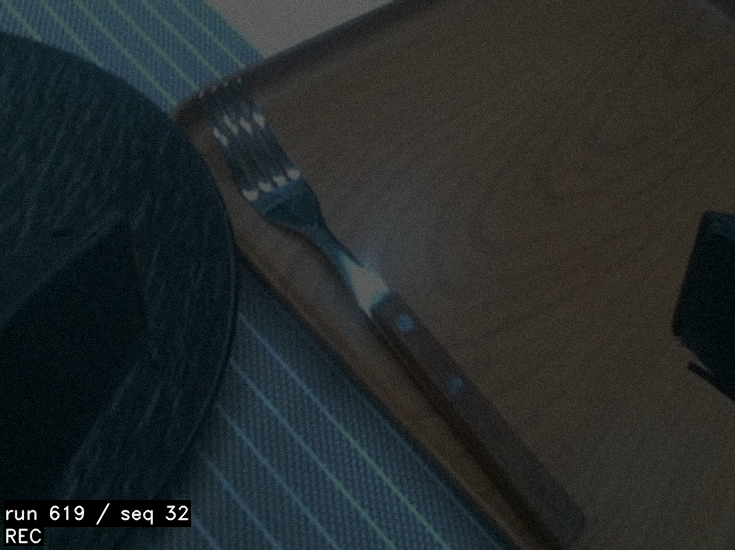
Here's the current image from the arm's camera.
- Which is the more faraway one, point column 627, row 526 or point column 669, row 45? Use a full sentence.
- Between point column 627, row 526 and point column 669, row 45, the greater distance from the camera belongs to point column 669, row 45.
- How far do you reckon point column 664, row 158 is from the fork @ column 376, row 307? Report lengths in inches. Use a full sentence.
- Measured in 3D, the distance from point column 664, row 158 to the fork @ column 376, row 307 is 7.3 in.
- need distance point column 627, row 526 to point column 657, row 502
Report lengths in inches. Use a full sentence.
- Point column 627, row 526 and point column 657, row 502 sit about 0.6 in from each other.
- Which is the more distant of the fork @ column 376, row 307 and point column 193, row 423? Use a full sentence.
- Seen from the camera, of the fork @ column 376, row 307 and point column 193, row 423 the further one is the fork @ column 376, row 307.
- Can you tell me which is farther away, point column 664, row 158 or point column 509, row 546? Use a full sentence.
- From the camera's viewpoint, the farther of point column 664, row 158 and point column 509, row 546 is point column 664, row 158.
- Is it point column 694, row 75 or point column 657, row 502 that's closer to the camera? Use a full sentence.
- In this photo, of point column 694, row 75 and point column 657, row 502, the one closer to the camera is point column 657, row 502.
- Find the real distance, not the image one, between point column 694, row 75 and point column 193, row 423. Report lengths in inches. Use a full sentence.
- Point column 694, row 75 and point column 193, row 423 sit about 13.2 in from each other.
